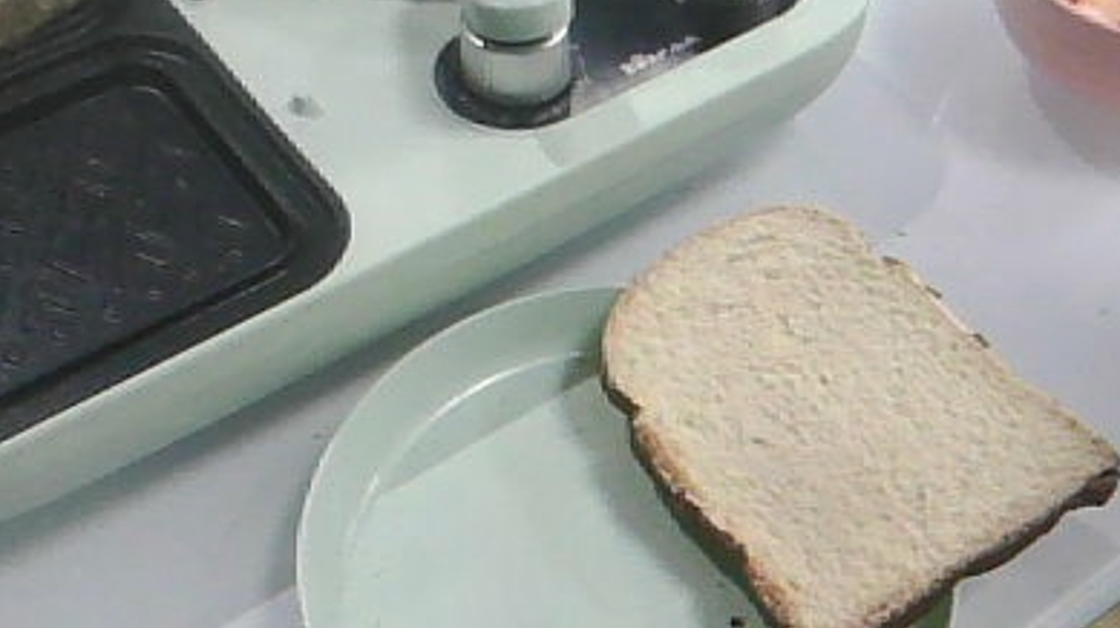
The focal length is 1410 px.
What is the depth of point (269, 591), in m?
0.41
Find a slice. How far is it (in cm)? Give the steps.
Pixel: (824, 416)
Endpoints: (691, 519), (959, 324)
Apparent span = √((959 - 691)² + (519 - 324)²) = 331 px
Physical span ≈ 10.1 cm
Depth = focal length × physical span / apparent span = 1410 × 10.1 / 331 = 43.0 cm
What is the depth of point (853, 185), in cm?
50.6
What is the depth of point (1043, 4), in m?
0.48
